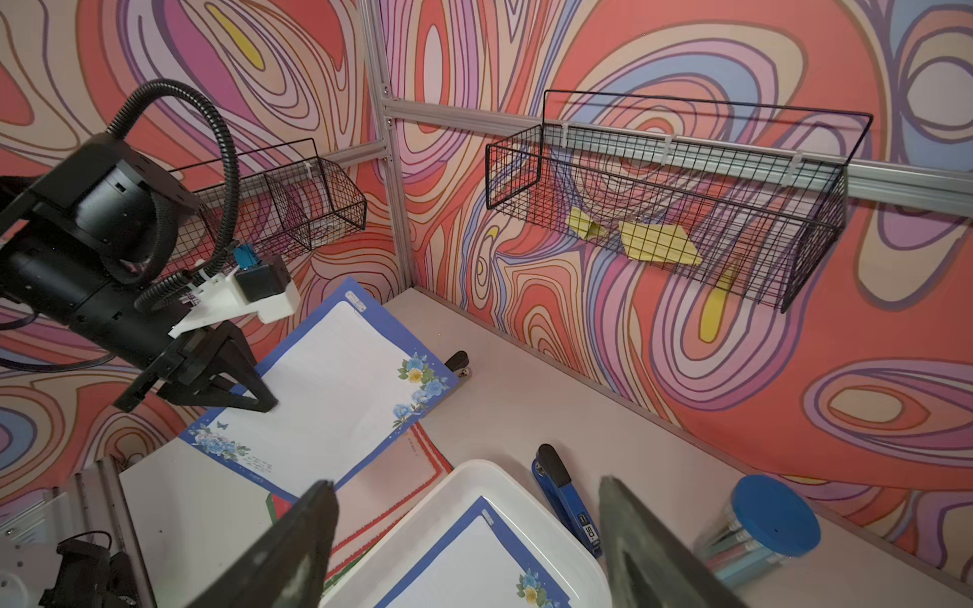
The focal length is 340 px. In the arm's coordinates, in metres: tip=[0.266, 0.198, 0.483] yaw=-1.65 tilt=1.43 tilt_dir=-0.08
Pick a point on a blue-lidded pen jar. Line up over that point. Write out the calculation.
Blue-lidded pen jar: pixel (765, 530)
Going straight down, the gripper lands: below the picture
Offset right in the picture ~ 0.284 m
Offset up in the picture ~ 0.107 m
Picture right, in the arm's axes = (cos(yaw), sin(yaw)) = (cos(-1.65), sin(-1.65)) = (-0.079, -0.997)
Picture up, in the arm's axes = (-sin(yaw), cos(yaw)) = (0.997, -0.079)
Move = offset right * picture right + offset up * picture up = 0.284 * (-0.079, -0.997) + 0.107 * (0.997, -0.079) = (0.084, -0.292) m
Target = tip + move = (0.266, 0.198) + (0.084, -0.292) = (0.350, -0.094) m
Distance to move = sqrt(0.084**2 + (-0.292)**2) = 0.304 m
Already lined up (within 0.02 m)? 0.304 >= 0.02, so no
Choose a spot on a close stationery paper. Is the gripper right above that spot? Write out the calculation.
Close stationery paper: pixel (352, 374)
Going straight down, the gripper lands: below the picture
Offset right in the picture ~ -0.126 m
Offset up in the picture ~ 0.204 m
Picture right, in the arm's axes = (cos(yaw), sin(yaw)) = (cos(-1.65), sin(-1.65)) = (-0.079, -0.997)
Picture up, in the arm's axes = (-sin(yaw), cos(yaw)) = (0.997, -0.079)
Move = offset right * picture right + offset up * picture up = -0.126 * (-0.079, -0.997) + 0.204 * (0.997, -0.079) = (0.213, 0.110) m
Target = tip + move = (0.266, 0.198) + (0.213, 0.110) = (0.479, 0.308) m
Distance to move = sqrt(0.213**2 + 0.110**2) = 0.240 m
Lined up (within 0.02 m)? 0.240 >= 0.02, so no
